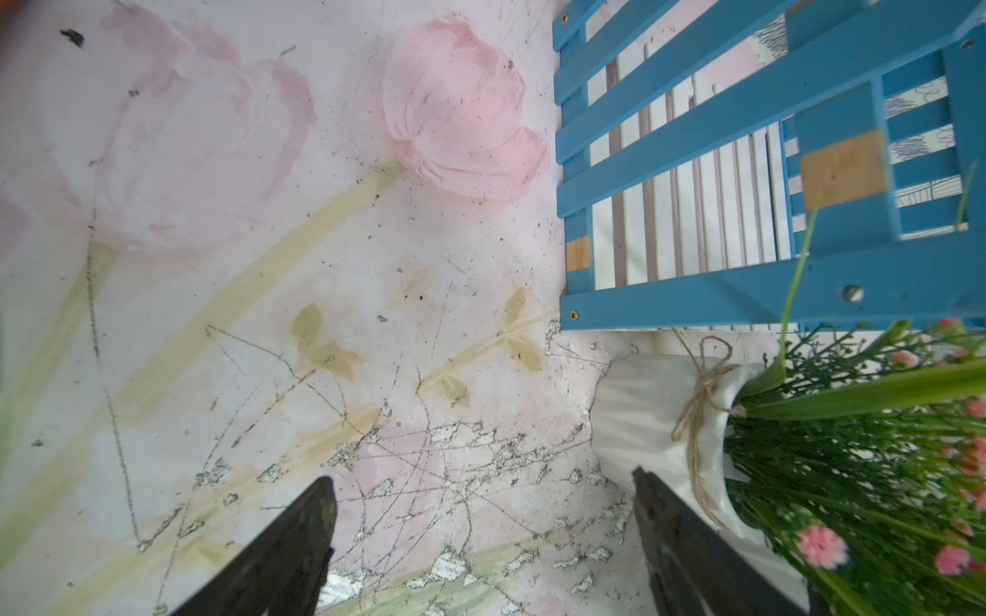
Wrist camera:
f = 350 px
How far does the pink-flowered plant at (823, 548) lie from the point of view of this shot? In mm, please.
100mm
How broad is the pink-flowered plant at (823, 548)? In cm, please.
1.1cm
